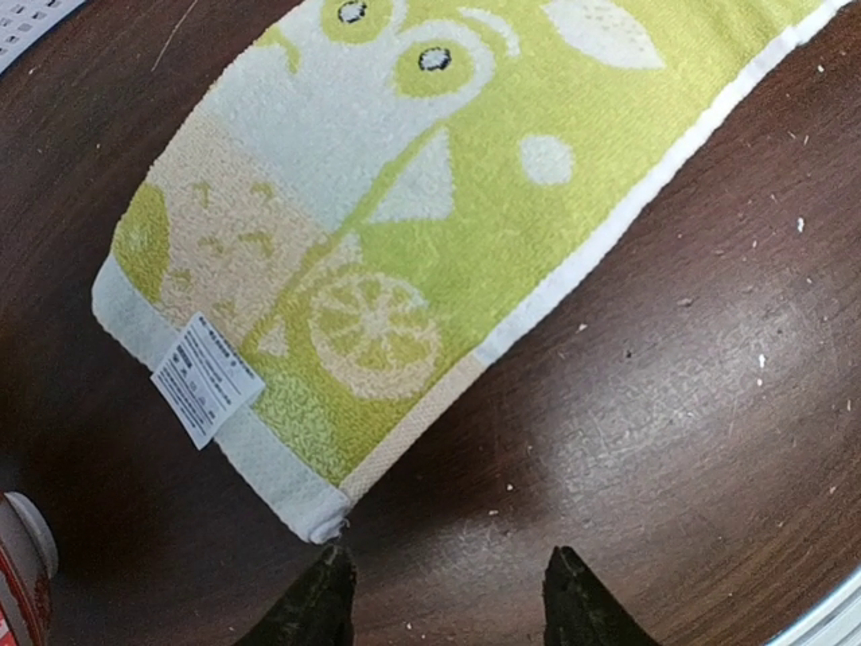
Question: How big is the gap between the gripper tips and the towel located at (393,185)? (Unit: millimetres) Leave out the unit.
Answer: 97

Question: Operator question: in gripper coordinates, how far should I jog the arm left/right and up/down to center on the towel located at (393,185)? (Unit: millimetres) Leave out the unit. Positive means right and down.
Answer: (-15, -76)

